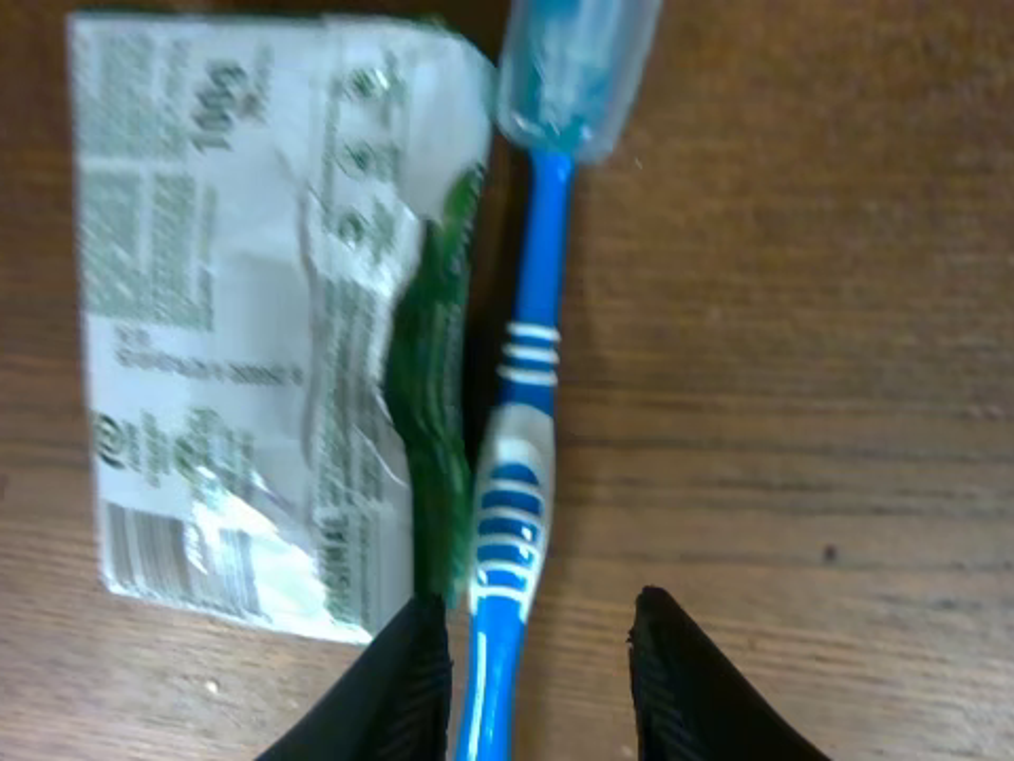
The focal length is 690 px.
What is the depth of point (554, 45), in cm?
9.0
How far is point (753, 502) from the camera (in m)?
0.116
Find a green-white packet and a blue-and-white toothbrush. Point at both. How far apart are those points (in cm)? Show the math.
Green-white packet: at (284, 134), depth: about 8.5 cm
Blue-and-white toothbrush: at (575, 49), depth: about 9.0 cm
Offset in the image plane: about 3.9 cm
Depth offset = 9.0 - 8.5 = 0.5 cm
Total distance = sqrt(offset in the image plane^2 + depth offset^2) = sqrt(3.9^2 + 0.5^2) = 3.9 cm
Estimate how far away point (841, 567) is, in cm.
11.6
